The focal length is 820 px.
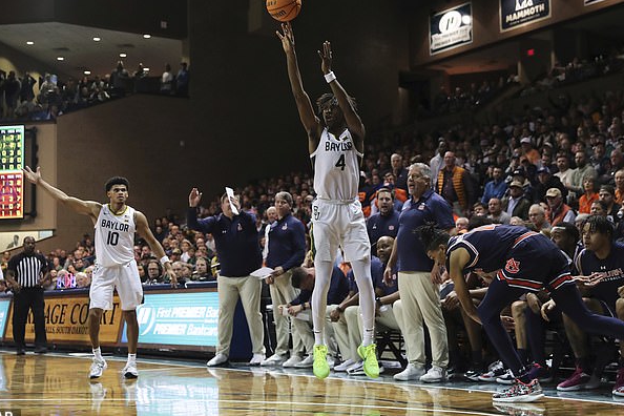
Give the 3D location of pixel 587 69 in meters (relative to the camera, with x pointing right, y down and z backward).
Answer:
(6.62, -3.32, -19.64)

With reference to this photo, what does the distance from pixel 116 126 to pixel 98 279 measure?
49.8 feet

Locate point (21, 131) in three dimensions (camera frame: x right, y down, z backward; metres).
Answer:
(-7.85, -2.06, -22.08)

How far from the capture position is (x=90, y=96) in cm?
2350

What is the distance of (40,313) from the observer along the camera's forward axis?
13.5 m

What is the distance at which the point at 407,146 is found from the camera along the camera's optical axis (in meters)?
20.4

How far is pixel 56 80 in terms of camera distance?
2380cm

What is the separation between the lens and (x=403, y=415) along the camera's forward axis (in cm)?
558

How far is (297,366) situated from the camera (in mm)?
9596

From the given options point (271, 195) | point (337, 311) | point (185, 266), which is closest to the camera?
point (337, 311)

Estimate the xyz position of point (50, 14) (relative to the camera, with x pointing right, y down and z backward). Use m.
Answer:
(-7.42, -5.51, -23.18)

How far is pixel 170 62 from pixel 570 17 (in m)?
13.2

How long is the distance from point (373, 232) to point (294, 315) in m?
1.36

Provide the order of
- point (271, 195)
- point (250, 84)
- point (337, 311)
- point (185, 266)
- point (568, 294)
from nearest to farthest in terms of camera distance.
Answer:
point (568, 294) → point (337, 311) → point (185, 266) → point (271, 195) → point (250, 84)

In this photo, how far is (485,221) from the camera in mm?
6778

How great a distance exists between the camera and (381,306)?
29.5 ft

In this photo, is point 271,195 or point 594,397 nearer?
point 594,397

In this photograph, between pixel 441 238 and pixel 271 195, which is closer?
pixel 441 238

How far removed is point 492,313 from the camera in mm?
6325

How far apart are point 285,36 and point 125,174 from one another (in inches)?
690

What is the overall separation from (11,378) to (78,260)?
37.7 feet

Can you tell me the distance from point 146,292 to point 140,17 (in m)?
14.4

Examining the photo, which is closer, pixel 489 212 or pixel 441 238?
pixel 441 238
